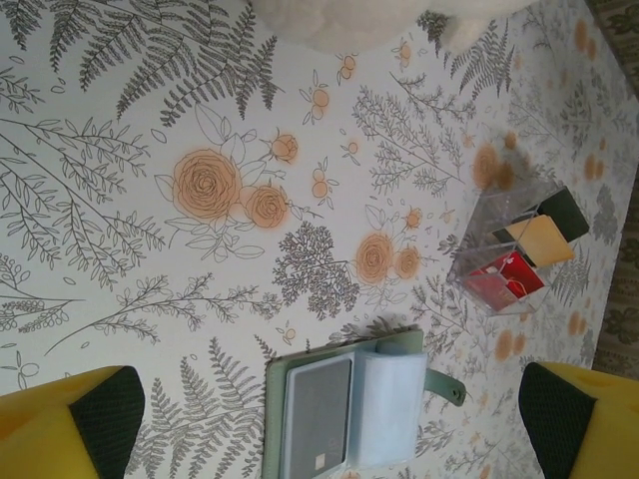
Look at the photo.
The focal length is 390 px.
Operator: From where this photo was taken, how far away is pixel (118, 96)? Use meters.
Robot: 0.189
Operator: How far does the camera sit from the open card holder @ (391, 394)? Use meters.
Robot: 0.295
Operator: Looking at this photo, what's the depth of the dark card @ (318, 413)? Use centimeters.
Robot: 28.2
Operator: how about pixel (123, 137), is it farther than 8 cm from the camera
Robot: Yep
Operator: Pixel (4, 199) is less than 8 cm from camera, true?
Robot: Nope
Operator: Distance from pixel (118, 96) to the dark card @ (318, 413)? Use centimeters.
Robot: 23.8
